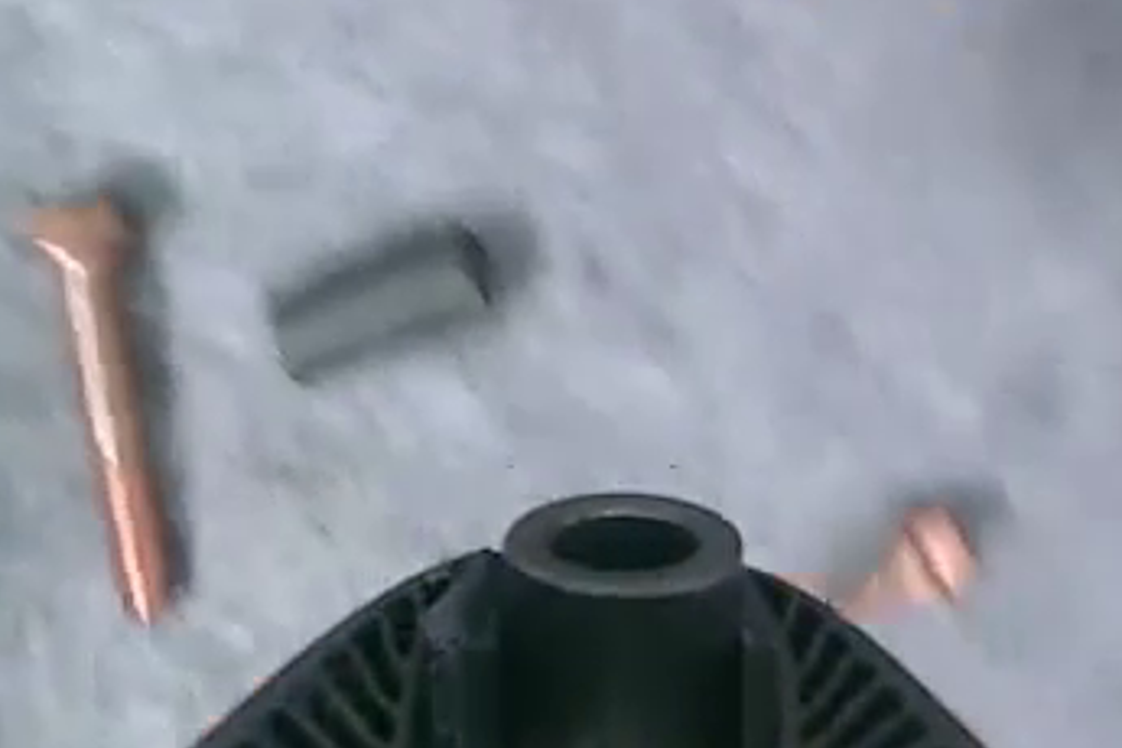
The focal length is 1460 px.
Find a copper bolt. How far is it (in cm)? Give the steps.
Pixel: (79, 235)
Edges: (73, 207), (169, 585)
Apparent span = √((169 − 73)² + (585 − 207)²) = 390 px
Physical span ≈ 6.8 cm
Distance from the camera = focal length × physical span ÷ apparent span = 1460 × 6.8 ÷ 390 = 25.5 cm
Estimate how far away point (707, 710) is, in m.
0.118
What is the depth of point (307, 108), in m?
0.248
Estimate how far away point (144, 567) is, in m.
0.254
